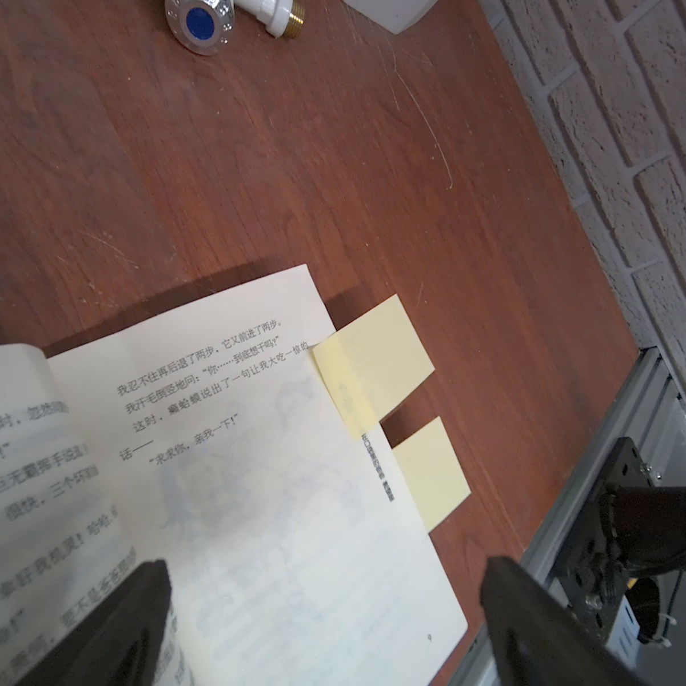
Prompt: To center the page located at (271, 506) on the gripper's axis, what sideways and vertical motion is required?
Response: 3 centimeters left, 6 centimeters down

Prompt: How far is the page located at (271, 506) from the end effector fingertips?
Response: approx 10 centimeters

